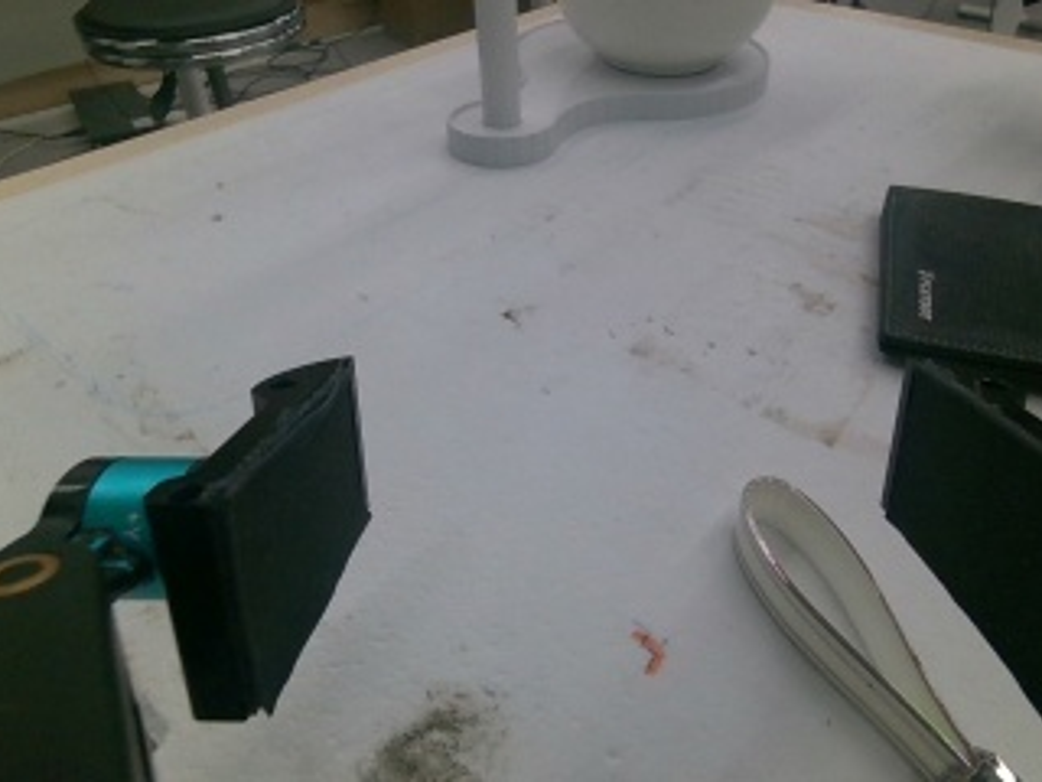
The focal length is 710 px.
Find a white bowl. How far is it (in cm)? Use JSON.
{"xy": [656, 37], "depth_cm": 38.6}
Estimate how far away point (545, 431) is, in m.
0.218
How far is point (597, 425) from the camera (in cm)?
22.0
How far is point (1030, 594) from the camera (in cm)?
8.0
